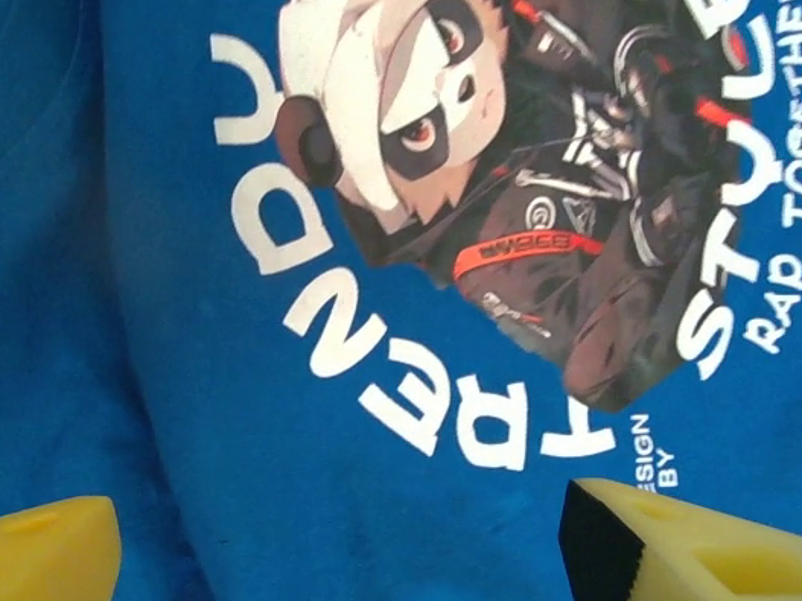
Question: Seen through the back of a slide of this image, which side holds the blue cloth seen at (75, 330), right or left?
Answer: Right.

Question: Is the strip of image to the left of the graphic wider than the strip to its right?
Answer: Yes.

